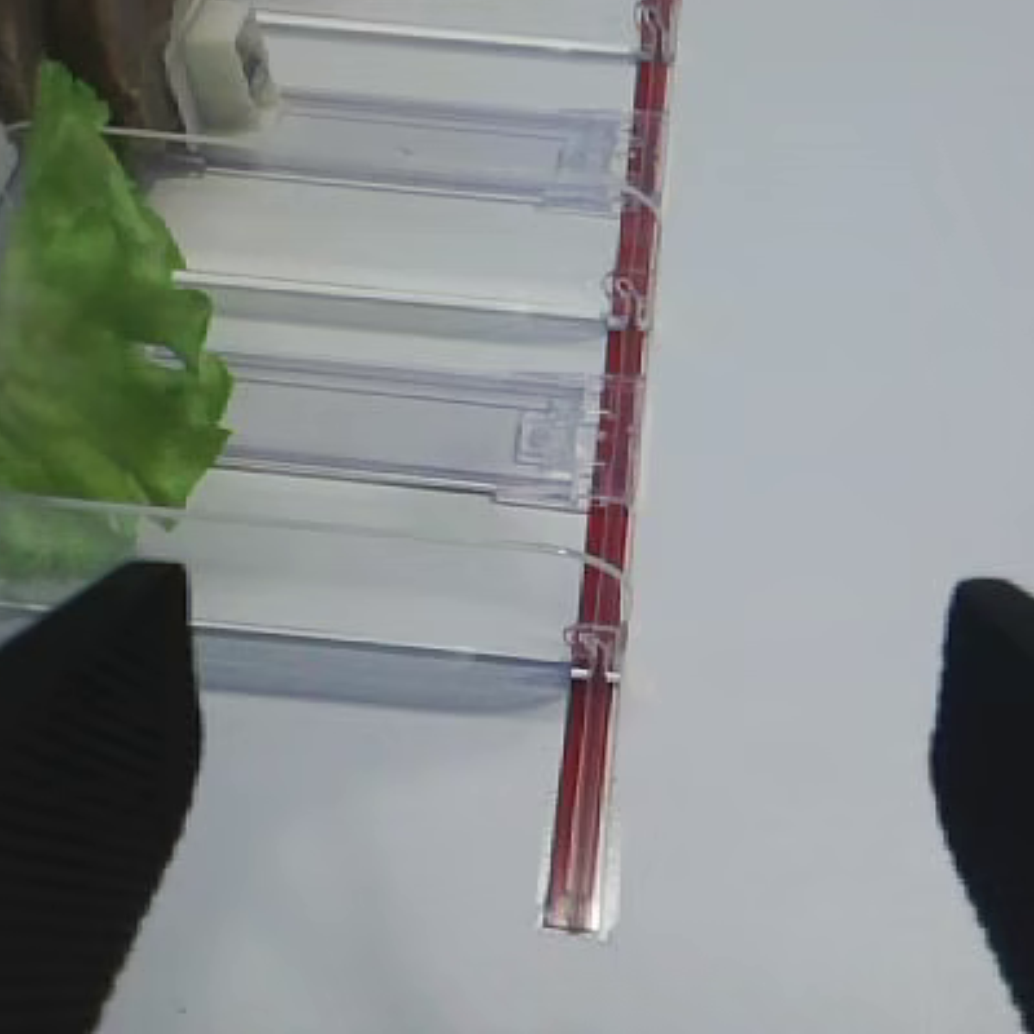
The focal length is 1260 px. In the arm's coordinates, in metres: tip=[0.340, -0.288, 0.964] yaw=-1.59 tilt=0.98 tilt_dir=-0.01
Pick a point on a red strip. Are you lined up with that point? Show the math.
Red strip: pixel (588, 748)
Going straight down, the gripper lands at: (588, 959)
Gap right in the picture: about 0.000 m
Gap up in the picture: about 0.044 m
Picture right, in the arm's axes = (cos(yaw), sin(yaw)) = (cos(-1.59), sin(-1.59)) = (-0.019, -1.000)
Picture up, in the arm's axes = (-sin(yaw), cos(yaw)) = (1.000, -0.019)
Move = gap right * picture right + gap up * picture up = 0.000 * (-0.019, -1.000) + 0.044 * (1.000, -0.019) = (0.044, -0.001) m
Goal = tip + move = (0.340, -0.288) + (0.044, -0.001) = (0.384, -0.289) m
Length of the move = sqrt(0.044^2 + (-0.001)^2) = 0.044 m
Lined up (within 0.02 m)? 0.044 >= 0.02, so no
